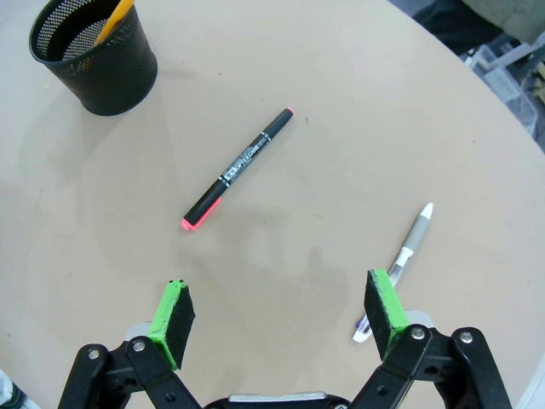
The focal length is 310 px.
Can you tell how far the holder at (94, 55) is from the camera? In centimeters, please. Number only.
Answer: 15.5
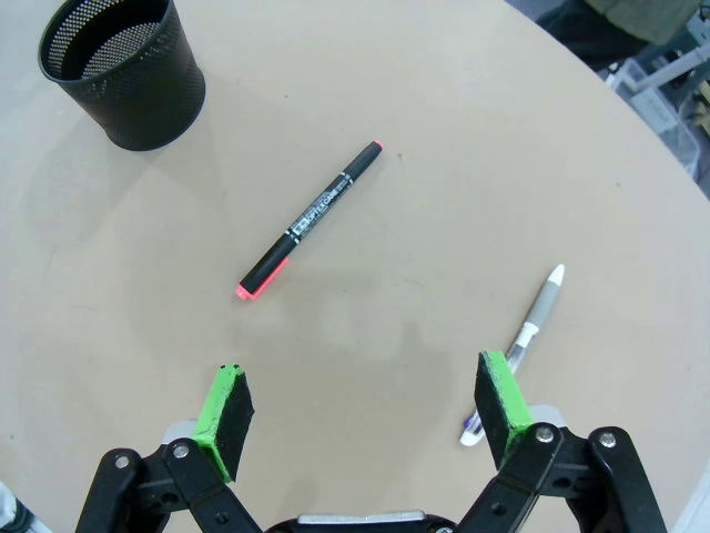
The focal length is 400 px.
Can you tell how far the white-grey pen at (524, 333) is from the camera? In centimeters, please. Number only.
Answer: 25.5
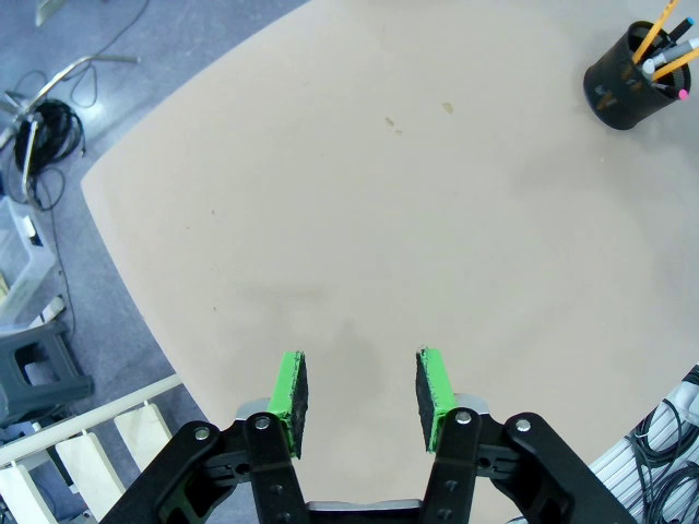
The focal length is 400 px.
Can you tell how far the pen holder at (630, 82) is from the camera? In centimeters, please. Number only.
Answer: 26.0
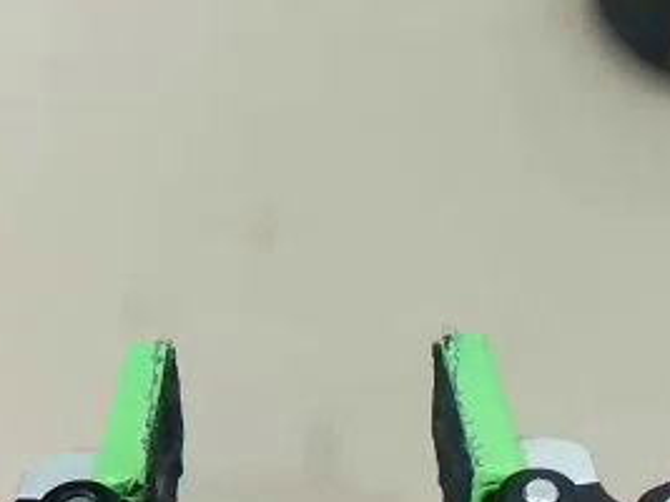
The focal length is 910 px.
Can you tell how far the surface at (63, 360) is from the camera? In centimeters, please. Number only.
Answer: 33.5
